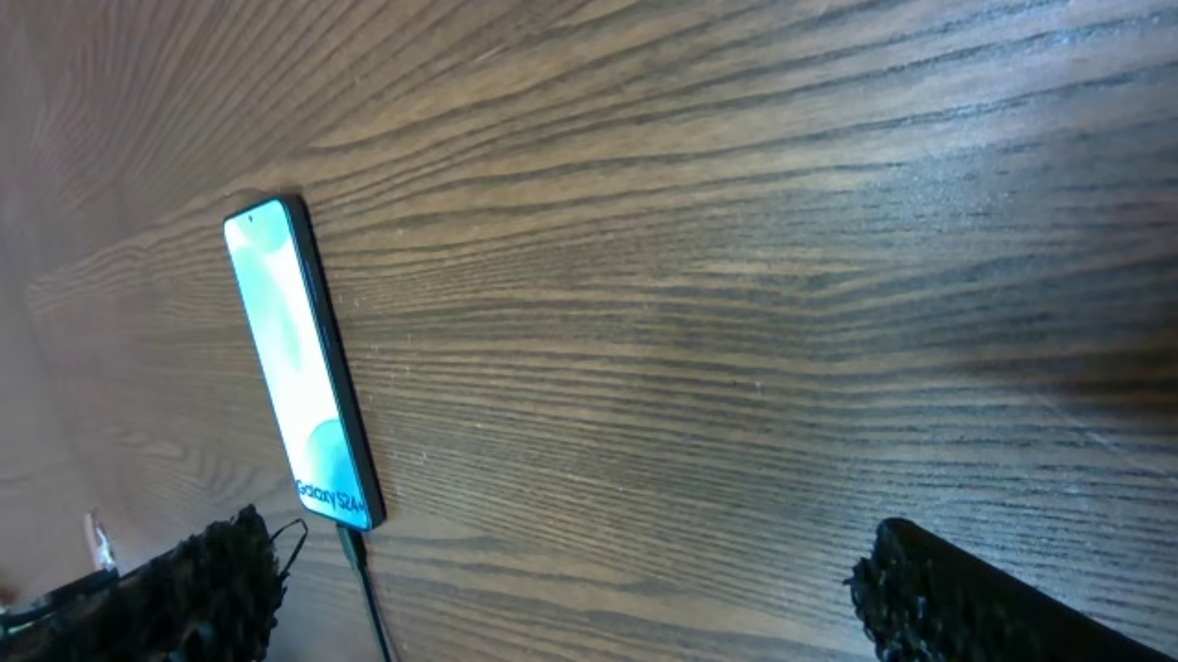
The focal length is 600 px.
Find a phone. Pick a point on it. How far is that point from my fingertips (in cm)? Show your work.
Where the fingertips would meet: at (582, 547), depth ≈ 9.5 cm
Phone: at (267, 228), depth ≈ 26.5 cm
Forward = object depth - fingertip depth = 26.5 - 9.5 = 17.0 cm
Right of the fingertips ≈ -14.1 cm
Down from the fingertips ≈ -7.9 cm
Total distance = √(forward² + right² + down²) = √(17.0² + (-14.1)² + (-7.9)²) = 23.5 cm
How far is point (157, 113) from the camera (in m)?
0.333
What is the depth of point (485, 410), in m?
0.214
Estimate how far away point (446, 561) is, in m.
0.256
